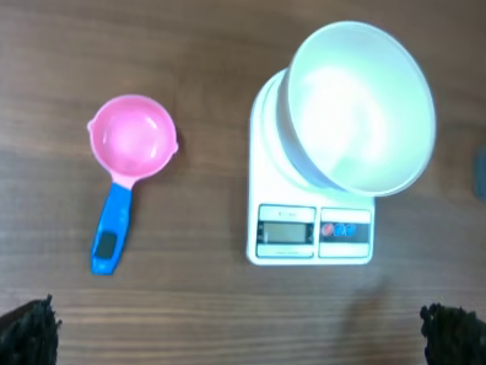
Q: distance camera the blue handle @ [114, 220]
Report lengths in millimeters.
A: 353 millimeters.
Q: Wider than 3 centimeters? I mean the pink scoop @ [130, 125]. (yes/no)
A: Yes.
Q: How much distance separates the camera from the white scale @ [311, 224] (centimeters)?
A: 42.7 centimeters.
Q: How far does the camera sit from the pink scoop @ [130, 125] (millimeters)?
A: 380 millimeters.
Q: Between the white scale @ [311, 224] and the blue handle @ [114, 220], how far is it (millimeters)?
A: 200 millimeters.
